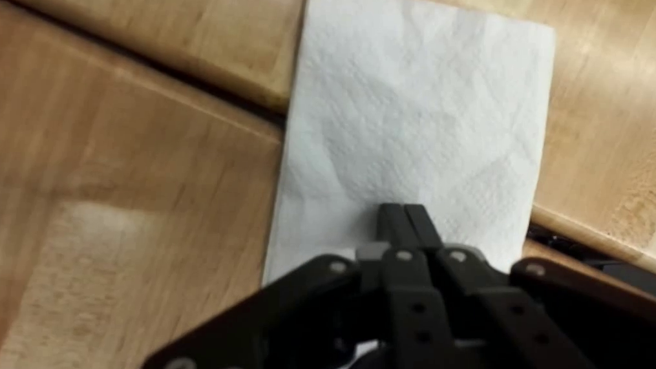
the surface at [119, 42] depth from viewpoint	0.146 metres
the surface at [106, 192] depth from viewpoint	0.150 metres
the surface at [378, 232] depth from viewpoint	0.167 metres
